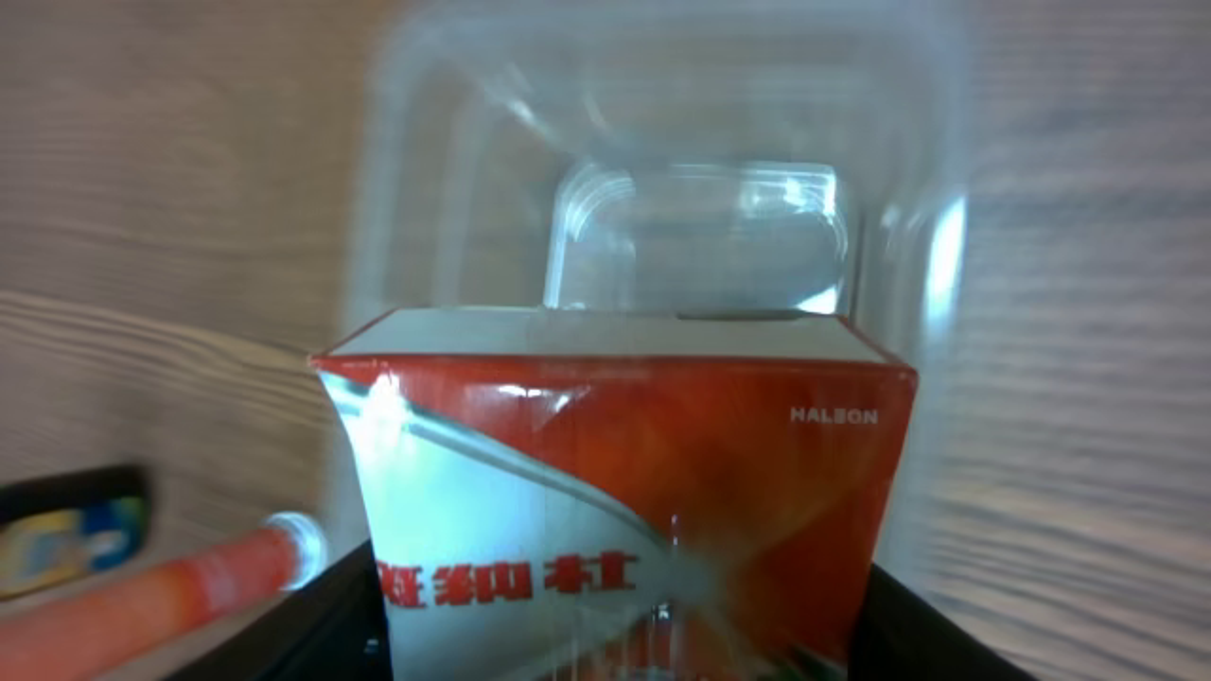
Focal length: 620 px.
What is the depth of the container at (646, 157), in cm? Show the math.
Actual size ≈ 25.2 cm
Edges: (355, 226), (954, 298)
Size in the image = √((954 − 355)² + (298 − 226)²) = 603 px
Depth = focal length × actual size / size in the image = 620 × 25.2 / 603 = 25.9 cm
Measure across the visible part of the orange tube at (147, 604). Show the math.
Actual size ≈ 2.6 cm
Edges: (137, 576), (161, 642)
Size in the image = √((161 − 137)² + (642 − 576)²) = 70 px
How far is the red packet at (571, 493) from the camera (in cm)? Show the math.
Actual size ≈ 5.4 cm
Edges: (364, 493), (886, 493)
Size in the image = 886 − 364 = 522 px
Depth = focal length × actual size / size in the image = 620 × 5.4 / 522 = 6.4 cm
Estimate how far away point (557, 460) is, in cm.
6.2
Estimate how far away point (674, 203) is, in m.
0.24
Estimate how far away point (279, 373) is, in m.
0.30
